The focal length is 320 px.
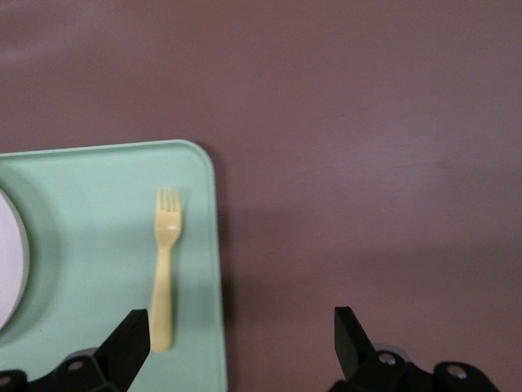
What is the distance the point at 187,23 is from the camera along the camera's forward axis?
29.7 cm

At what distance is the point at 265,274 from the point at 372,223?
0.357 feet

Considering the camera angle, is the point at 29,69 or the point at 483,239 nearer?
the point at 483,239

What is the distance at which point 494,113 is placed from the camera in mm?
274

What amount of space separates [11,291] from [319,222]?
1.002ft

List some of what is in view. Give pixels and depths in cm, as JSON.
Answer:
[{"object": "fork", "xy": [164, 269], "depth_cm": 29.7}]

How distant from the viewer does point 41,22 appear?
1.017 ft

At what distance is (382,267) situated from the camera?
0.932 feet

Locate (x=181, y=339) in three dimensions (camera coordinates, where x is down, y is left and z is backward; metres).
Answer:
(0.135, 0.078, -0.299)

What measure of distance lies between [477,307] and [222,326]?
22.9 centimetres

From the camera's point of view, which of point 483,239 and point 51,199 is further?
point 51,199

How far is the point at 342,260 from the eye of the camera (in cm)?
28.7

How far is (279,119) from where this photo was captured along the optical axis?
29.1cm

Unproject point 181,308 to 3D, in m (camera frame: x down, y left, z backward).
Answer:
(0.105, 0.077, -0.299)

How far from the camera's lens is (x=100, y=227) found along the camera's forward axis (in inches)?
11.99

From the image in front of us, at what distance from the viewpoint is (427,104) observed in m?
0.279

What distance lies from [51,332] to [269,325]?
21.7 centimetres
